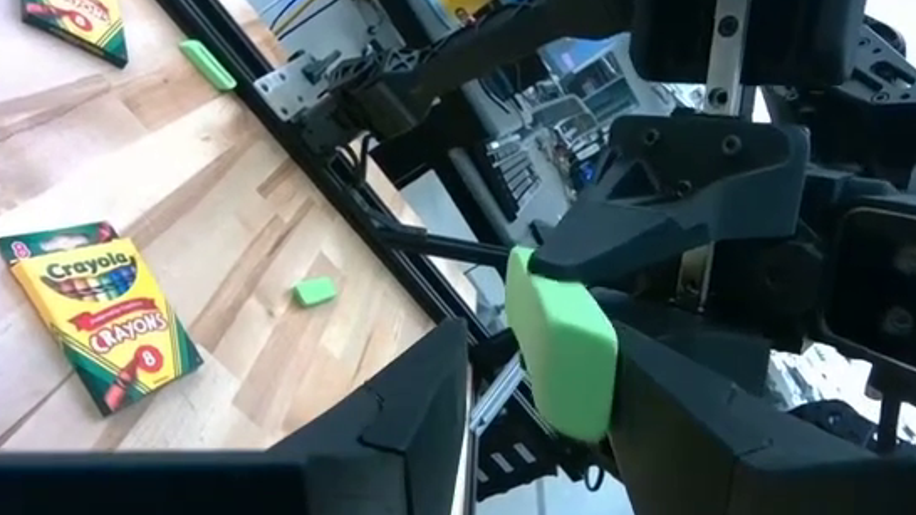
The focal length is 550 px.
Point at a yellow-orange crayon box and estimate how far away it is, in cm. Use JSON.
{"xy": [88, 284], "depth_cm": 31.6}
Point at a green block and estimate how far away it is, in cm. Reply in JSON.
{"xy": [557, 322], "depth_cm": 9.4}
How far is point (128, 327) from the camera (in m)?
0.325
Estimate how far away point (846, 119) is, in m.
0.233
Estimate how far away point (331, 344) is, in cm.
50.2
